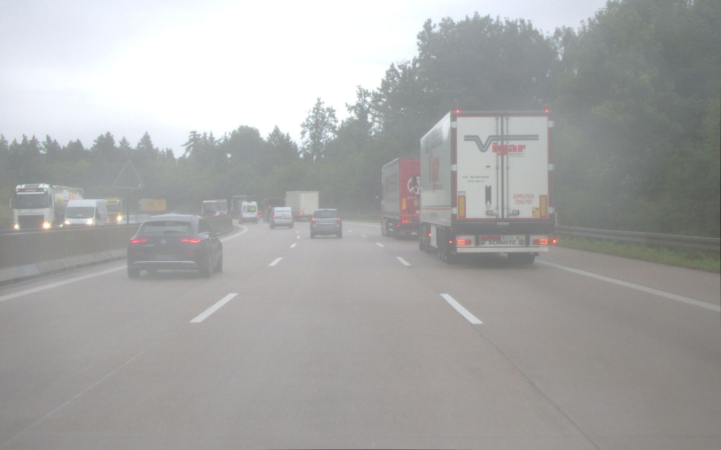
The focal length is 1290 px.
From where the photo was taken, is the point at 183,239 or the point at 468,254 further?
the point at 468,254

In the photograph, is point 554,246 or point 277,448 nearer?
point 277,448

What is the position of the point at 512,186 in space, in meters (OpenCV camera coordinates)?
(3.79, -0.82, 31.64)

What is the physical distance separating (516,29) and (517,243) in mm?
5201

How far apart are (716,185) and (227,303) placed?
28.8 metres

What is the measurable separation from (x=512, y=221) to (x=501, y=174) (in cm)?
118

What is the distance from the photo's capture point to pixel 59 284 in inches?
1015

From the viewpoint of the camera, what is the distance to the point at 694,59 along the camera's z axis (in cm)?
5718

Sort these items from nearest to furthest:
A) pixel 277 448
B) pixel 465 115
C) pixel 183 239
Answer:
pixel 277 448, pixel 183 239, pixel 465 115

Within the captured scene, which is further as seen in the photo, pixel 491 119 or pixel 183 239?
pixel 491 119

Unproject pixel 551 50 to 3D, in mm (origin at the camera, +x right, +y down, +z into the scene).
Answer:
(4716, -4117, 31299)

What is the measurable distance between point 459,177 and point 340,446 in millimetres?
23524

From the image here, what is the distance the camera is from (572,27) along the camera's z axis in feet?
102

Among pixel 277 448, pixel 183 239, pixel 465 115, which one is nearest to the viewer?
pixel 277 448

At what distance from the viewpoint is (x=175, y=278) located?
2631cm

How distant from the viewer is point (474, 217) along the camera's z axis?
31.5 meters

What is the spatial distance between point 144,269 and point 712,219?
2608 cm

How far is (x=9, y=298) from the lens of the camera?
21.7 m

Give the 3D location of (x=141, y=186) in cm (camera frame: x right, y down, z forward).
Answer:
(-836, -129, 4957)

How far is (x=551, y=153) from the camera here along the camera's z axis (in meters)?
31.5

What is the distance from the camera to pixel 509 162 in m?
31.5

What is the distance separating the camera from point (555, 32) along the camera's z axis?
3128 cm

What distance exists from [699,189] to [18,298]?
101ft
